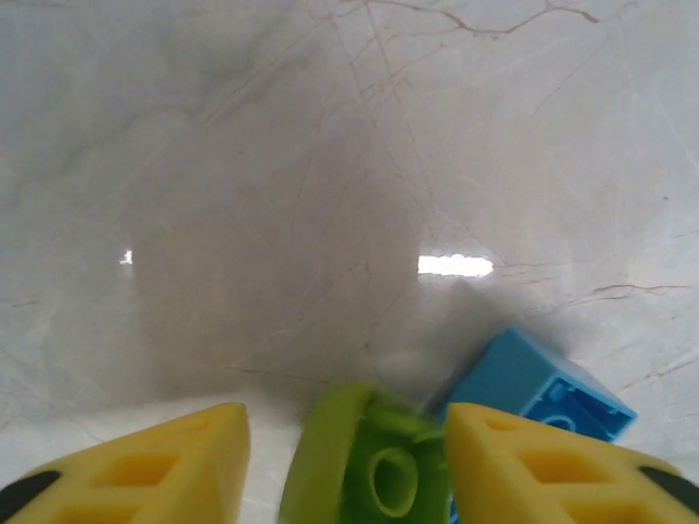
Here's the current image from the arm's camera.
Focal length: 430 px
Weighing the point at (63, 58) against the blue lego seen at (541, 388) for camera distance, the nearer is the point at (63, 58).
In this image, the depth of the point at (464, 457) is roughly 3.1 in.
The depth of the point at (694, 325) is 5.0 in.
The range from the camera to the lime green lego seen at (366, 464) is 3.6 in.
Taking depth into account, the point at (464, 457) and the blue lego seen at (541, 388) are 1.3 in apart.
In camera coordinates, the point at (281, 30) has a depth of 3.0 in.
Along the camera's viewing axis, the point at (434, 139) is 3.5 in out.
